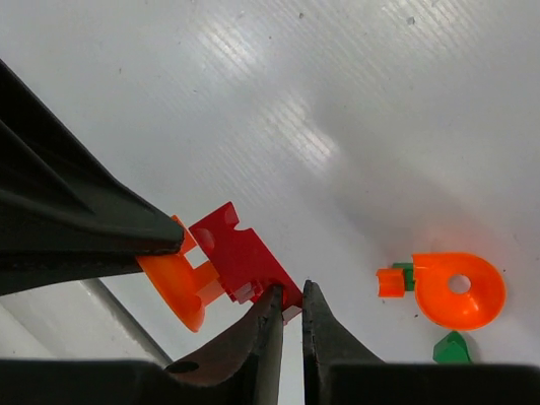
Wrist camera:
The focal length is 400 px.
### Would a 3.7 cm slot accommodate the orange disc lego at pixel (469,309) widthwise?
no

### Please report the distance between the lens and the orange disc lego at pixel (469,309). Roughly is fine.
0.22 m

